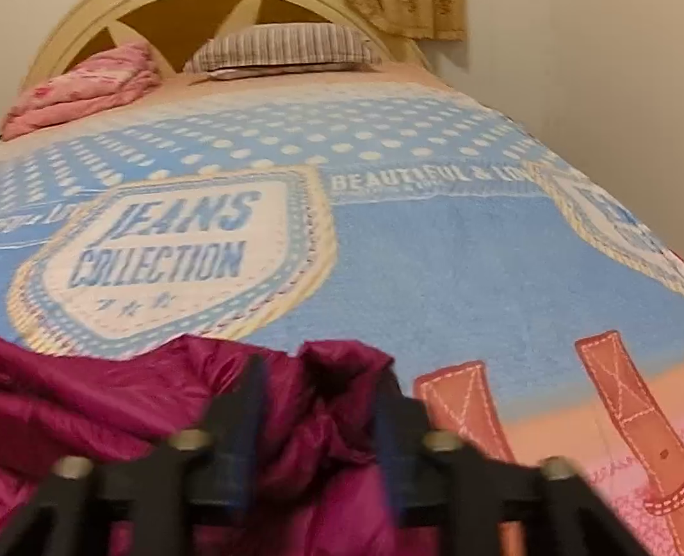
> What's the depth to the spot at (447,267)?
~30.8 centimetres
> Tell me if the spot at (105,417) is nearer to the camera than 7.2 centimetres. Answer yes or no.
no
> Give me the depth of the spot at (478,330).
~25.2 centimetres
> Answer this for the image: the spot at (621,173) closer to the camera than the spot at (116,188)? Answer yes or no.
no
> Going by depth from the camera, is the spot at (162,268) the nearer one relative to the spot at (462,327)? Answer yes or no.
no
